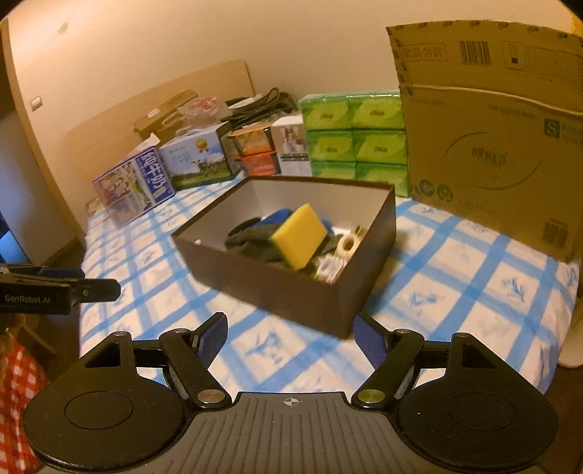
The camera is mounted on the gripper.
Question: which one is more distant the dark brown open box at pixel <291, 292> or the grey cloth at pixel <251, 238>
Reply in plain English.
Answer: Between the dark brown open box at pixel <291, 292> and the grey cloth at pixel <251, 238>, the more distant from the lens is the grey cloth.

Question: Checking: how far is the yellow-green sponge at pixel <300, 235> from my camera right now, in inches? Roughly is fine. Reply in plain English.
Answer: The depth of the yellow-green sponge at pixel <300, 235> is 18 in.

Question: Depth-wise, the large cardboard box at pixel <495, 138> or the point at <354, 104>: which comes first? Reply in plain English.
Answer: Between the large cardboard box at pixel <495, 138> and the point at <354, 104>, the one that comes first in depth is the large cardboard box at pixel <495, 138>.

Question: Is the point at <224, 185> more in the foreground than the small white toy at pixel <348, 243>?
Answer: No.

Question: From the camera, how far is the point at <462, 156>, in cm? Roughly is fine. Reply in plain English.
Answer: The distance between the lens and the point at <462, 156> is 42 cm.

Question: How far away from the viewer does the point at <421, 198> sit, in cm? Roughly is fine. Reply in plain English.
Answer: The point at <421, 198> is at a depth of 57 cm.

